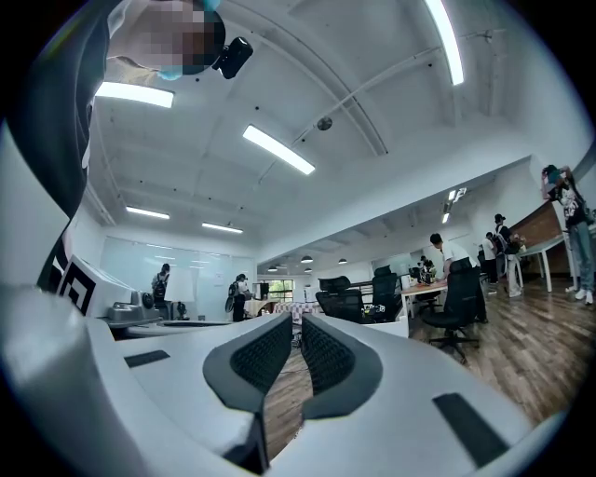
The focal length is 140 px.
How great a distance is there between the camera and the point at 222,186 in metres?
3.333

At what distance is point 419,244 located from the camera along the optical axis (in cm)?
392.8

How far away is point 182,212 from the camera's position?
3.903 m

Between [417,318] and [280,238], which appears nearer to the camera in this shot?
[417,318]

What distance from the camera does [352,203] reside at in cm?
285.9

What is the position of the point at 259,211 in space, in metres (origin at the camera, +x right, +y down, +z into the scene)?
(-1.382, -1.055, 4.730)

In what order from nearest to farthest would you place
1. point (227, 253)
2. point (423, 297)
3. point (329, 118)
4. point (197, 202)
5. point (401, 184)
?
point (329, 118) < point (401, 184) < point (423, 297) < point (197, 202) < point (227, 253)

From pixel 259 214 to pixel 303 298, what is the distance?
3589 mm

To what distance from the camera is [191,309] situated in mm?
3326

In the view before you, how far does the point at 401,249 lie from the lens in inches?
170.78

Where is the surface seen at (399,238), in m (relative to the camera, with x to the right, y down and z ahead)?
(3.657, -0.113, 4.459)

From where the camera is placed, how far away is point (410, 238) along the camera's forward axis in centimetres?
417.7

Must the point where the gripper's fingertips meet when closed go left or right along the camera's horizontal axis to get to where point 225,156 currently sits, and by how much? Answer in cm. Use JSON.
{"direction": "left", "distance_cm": 154.0}

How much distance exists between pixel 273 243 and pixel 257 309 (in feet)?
7.813

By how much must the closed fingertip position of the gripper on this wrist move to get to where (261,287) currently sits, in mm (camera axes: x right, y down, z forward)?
(-976, 1136, 3385)

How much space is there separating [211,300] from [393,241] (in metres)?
6.582

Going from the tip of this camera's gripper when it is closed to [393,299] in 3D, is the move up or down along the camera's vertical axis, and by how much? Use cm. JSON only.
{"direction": "down", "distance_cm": 75.9}

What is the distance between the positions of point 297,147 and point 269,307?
12.710 feet

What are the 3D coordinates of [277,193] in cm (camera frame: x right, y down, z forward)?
(-63.1, -141.6, 389.9)

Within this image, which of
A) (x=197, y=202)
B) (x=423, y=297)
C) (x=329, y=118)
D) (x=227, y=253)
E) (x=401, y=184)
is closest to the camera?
(x=329, y=118)

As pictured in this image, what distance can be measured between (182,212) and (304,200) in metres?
4.140

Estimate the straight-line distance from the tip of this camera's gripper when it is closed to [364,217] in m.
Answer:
2.873

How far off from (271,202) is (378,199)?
309.2 cm

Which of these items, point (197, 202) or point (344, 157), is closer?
point (344, 157)

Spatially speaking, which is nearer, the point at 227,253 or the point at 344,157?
the point at 344,157

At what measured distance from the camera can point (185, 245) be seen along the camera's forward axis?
383.4 centimetres

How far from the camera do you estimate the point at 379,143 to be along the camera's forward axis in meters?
2.200
